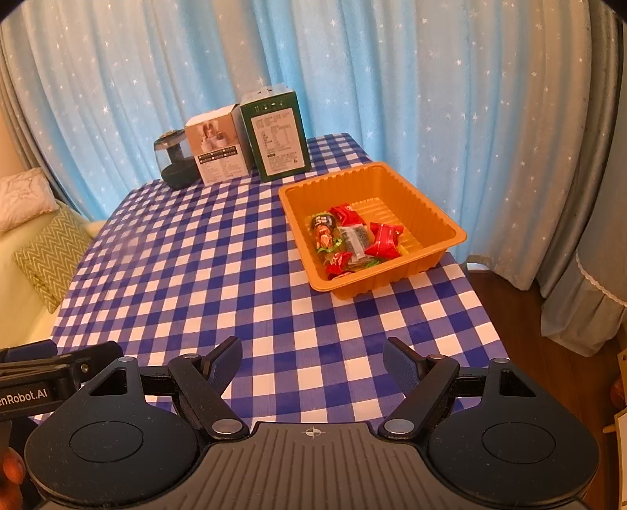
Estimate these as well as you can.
How far off is the surface at (x=171, y=200) from whoever took this picture, in centimeters? Reply in plain English. Answer: Approximately 73.8 centimetres.
Determine the distance from the surface at (x=363, y=124) to the surface at (x=327, y=128). Use centimeters. Reply in plain English. Answer: It's about 13.2 centimetres.
What depth would a depth sensor at the camera report for the surface at (x=385, y=155), in centimeters? Reply in plain English. Answer: 97.3 centimetres from the camera.
Report the depth value at the surface at (x=531, y=306). Use centimeters. Reply in plain English. Answer: Roughly 111.5 centimetres from the viewpoint.
Determine whether the surface at (x=121, y=298) is positioned farther from the camera than the surface at (x=259, y=379). Answer: yep
Say the depth of the surface at (x=327, y=128). Use centimeters. Reply in plain English. Answer: It's about 87.6 centimetres away.
Estimate how far from the lens the surface at (x=363, y=124) is. Use centimeters. Reply in plain English. Answer: About 89.7 centimetres from the camera.
What's the length of the vector from the surface at (x=171, y=200) to the surface at (x=385, y=155), in centimeters? Reply in plain English. Answer: It comes to 72.5 centimetres.
